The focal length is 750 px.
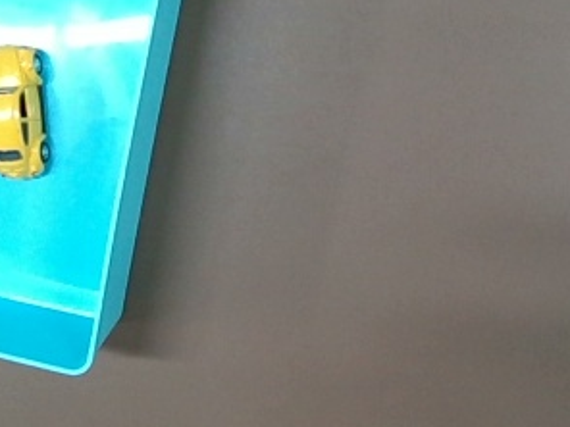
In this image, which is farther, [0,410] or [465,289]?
[0,410]

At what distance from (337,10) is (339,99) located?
7.0cm

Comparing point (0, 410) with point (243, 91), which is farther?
point (0, 410)

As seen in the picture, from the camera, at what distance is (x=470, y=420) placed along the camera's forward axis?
0.632 m

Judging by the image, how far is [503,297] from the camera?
24.23 inches

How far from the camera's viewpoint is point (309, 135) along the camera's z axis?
61.1 cm

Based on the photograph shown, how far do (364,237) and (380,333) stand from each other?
3.30 inches

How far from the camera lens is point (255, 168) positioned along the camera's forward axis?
0.618 metres

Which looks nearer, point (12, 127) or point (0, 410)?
point (12, 127)

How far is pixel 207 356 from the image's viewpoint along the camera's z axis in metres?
0.643

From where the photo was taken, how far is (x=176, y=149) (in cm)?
62.2

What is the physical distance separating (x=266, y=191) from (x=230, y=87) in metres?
0.089

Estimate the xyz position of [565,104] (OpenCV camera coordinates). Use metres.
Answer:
(0.227, -0.088, 0.591)

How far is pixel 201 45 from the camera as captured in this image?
1.997 ft

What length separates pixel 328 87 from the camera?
605mm

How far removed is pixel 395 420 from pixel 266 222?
0.205 m

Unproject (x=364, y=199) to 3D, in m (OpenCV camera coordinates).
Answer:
(0.067, -0.012, 0.614)

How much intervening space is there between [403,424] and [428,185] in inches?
8.19

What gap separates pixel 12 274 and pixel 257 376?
8.86 inches

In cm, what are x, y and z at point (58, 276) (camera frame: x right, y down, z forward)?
(-19.1, 5.3, 64.3)

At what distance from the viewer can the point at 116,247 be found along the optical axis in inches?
21.79
